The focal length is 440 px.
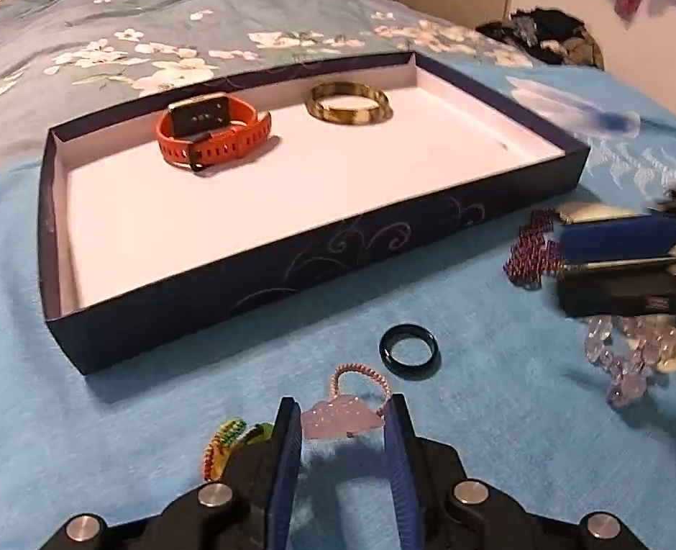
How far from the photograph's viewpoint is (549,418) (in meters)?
0.145

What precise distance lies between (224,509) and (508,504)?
0.175 ft

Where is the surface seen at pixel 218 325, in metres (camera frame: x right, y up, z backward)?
(-0.047, -0.020, -0.170)

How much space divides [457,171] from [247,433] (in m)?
0.197

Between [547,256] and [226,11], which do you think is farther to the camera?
[226,11]

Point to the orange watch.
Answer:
(212, 132)

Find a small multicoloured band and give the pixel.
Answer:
[231, 442]

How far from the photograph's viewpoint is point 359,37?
0.795 meters

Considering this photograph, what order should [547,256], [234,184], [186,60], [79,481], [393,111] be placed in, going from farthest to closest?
[186,60]
[393,111]
[234,184]
[547,256]
[79,481]

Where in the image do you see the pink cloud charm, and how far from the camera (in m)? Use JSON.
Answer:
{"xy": [341, 418], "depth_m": 0.126}

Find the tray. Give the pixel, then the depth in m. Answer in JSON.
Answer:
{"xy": [262, 276], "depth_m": 0.166}

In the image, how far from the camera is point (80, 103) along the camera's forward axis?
434 mm

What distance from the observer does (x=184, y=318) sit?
15.8cm

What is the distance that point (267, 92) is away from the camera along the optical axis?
1.000 feet

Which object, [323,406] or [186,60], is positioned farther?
[186,60]

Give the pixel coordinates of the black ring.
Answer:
(408, 350)

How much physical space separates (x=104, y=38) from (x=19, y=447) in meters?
0.844

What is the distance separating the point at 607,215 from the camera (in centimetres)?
24.1

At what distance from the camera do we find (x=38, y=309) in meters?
0.168

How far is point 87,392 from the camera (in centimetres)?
14.3

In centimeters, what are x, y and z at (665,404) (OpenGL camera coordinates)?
(14.1, -5.4, -14.6)

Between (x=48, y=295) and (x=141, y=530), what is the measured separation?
10.5 cm
